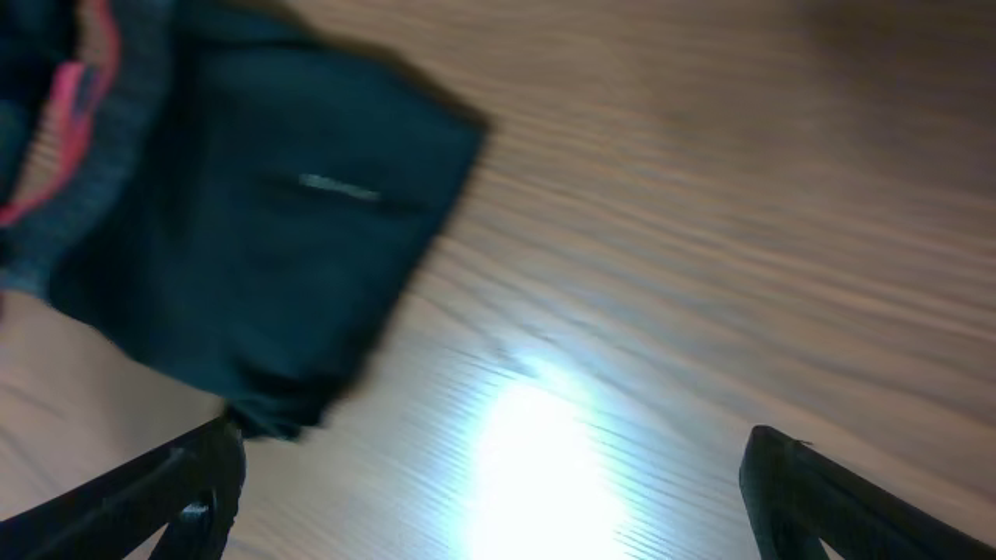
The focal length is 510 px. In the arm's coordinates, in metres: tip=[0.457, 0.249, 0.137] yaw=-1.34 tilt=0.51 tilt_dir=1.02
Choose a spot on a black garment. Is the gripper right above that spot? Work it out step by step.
Black garment: at (237, 273)
Where the gripper would land: (614, 332)
Offset right in the picture ≈ -0.226 m
Offset up in the picture ≈ 0.020 m
Picture right, in the arm's axes = (cos(yaw), sin(yaw)) = (cos(-1.34), sin(-1.34)) = (0.229, -0.973)
Picture up, in the arm's axes = (-sin(yaw), cos(yaw)) = (0.973, 0.229)
Move = offset right × picture right + offset up × picture up = -0.226 × (0.229, -0.973) + 0.020 × (0.973, 0.229) = (-0.032, 0.224) m
Target = tip + move = (0.457, 0.249) + (-0.032, 0.224) = (0.425, 0.473) m
Distance to move = √((-0.032)² + 0.224²) = 0.226 m
Lined up (within 0.02 m)? 0.226 ≥ 0.02, so no
